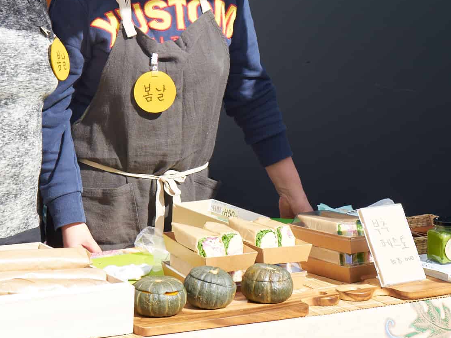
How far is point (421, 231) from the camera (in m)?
1.854
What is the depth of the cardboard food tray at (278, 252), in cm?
157.3
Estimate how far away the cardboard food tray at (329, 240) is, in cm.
163.2
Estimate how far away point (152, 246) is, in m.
1.735
